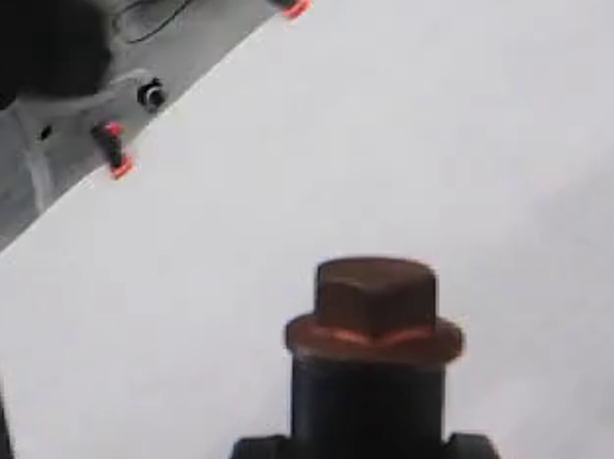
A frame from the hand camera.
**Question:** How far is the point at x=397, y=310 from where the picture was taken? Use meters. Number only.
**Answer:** 0.106

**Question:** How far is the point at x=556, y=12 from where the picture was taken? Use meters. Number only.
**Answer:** 0.515

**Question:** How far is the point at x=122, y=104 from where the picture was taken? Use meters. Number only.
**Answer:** 2.360

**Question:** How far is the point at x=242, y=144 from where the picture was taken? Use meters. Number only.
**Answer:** 0.617

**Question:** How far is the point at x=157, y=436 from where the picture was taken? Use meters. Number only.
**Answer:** 0.510

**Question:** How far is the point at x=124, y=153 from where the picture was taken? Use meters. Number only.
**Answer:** 0.694

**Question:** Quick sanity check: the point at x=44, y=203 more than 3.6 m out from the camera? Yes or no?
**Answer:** no

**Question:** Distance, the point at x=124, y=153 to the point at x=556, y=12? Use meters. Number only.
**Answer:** 0.326

